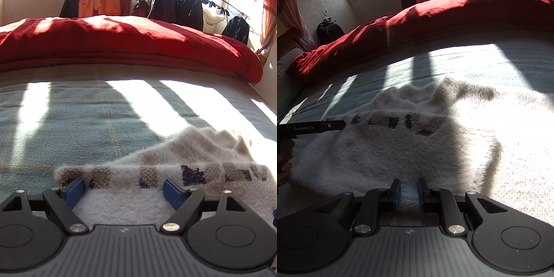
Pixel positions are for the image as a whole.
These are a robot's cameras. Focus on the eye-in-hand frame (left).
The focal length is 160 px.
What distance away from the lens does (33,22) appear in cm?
39.2

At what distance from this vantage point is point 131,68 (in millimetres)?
420

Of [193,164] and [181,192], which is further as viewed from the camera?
[193,164]

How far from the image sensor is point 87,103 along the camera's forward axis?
26.9 cm

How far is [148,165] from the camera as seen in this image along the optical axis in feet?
0.584

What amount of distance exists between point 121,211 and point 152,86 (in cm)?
30.6

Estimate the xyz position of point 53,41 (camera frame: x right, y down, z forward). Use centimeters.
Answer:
(-23.4, -28.1, 34.4)

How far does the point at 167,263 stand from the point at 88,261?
0.026 metres

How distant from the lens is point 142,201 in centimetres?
13.3

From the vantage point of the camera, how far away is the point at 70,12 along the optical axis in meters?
0.978

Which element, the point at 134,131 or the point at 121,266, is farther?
the point at 134,131

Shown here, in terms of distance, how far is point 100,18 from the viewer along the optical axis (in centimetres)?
50.6

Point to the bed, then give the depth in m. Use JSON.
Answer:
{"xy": [41, 132], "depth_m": 0.197}

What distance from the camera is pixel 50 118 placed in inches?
8.73

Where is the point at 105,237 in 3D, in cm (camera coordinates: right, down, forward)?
(-1.2, 3.9, 5.3)

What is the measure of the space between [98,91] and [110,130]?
0.386ft

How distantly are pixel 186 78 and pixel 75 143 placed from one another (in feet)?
1.294

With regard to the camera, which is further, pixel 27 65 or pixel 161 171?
pixel 27 65
